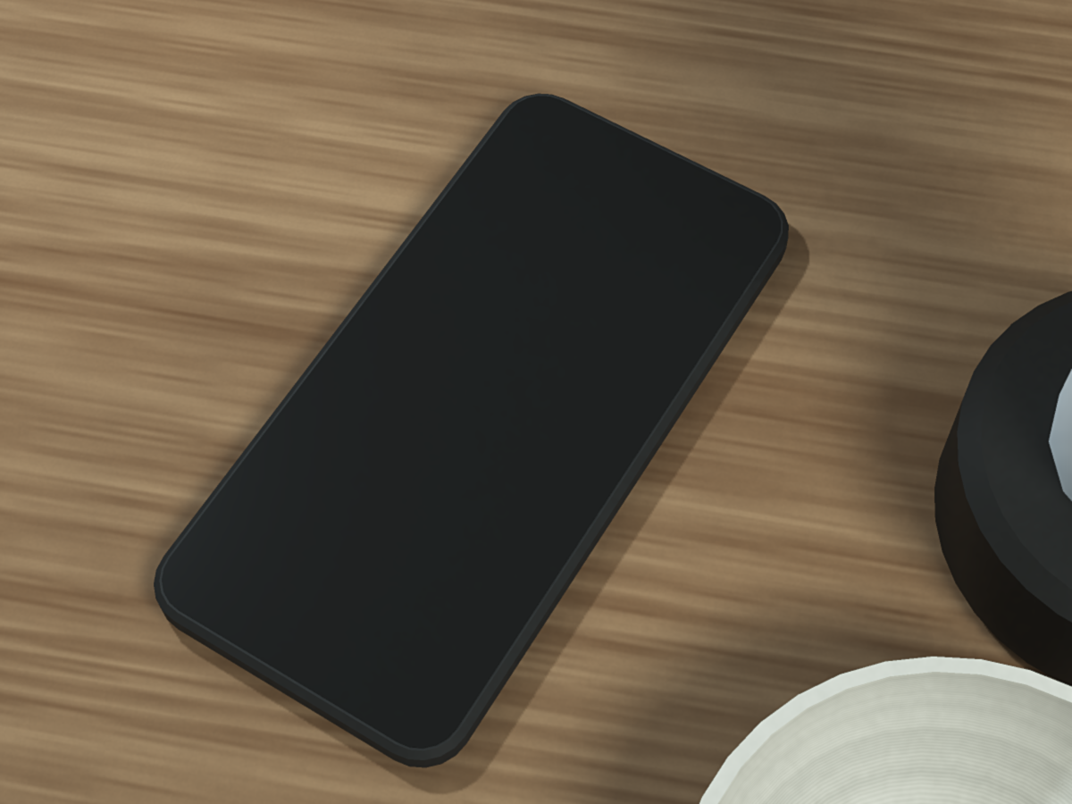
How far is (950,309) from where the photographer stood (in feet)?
1.425

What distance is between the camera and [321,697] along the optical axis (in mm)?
384

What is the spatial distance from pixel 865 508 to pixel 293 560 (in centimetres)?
12.3

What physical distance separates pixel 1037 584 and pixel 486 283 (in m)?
0.139

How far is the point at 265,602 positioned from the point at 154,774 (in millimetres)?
41

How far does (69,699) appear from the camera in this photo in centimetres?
39.3

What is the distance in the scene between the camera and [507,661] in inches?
15.26

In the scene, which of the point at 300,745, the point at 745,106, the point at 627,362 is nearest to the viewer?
the point at 300,745

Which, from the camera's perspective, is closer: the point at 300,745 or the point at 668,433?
the point at 300,745

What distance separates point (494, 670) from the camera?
1.266 feet

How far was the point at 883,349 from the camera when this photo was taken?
43.0 cm

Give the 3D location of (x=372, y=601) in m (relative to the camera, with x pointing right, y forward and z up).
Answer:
(-0.034, 0.393, -0.041)

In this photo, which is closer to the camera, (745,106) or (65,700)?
(65,700)

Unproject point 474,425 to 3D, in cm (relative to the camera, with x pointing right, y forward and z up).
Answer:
(-1.3, 41.2, -0.5)

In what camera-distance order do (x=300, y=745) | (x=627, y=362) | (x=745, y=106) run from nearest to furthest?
(x=300, y=745)
(x=627, y=362)
(x=745, y=106)

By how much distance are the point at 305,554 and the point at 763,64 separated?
170 mm

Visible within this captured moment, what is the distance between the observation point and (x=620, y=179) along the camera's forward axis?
442 mm

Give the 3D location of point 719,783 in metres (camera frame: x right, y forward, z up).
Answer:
(0.034, 0.347, -0.070)

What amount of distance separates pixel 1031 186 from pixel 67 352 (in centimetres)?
22.8

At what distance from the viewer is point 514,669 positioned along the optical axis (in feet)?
1.287

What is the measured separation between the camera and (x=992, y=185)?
0.450 meters

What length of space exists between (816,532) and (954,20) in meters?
0.146
